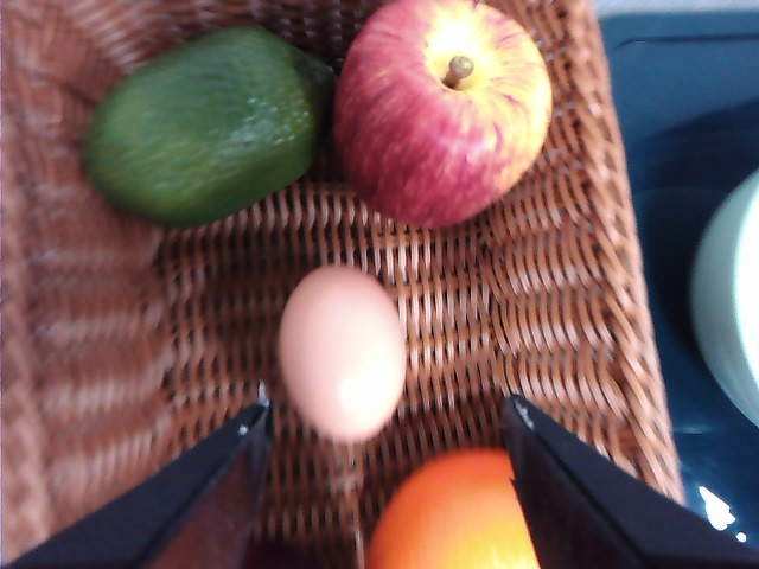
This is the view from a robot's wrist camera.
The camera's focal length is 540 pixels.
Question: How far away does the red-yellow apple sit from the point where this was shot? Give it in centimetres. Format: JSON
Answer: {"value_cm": 15.5}

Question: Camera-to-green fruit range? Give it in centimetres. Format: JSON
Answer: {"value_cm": 15.9}

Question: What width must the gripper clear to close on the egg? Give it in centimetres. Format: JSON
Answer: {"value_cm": 4.3}

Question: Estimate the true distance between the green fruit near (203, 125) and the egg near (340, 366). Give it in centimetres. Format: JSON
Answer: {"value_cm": 8.5}

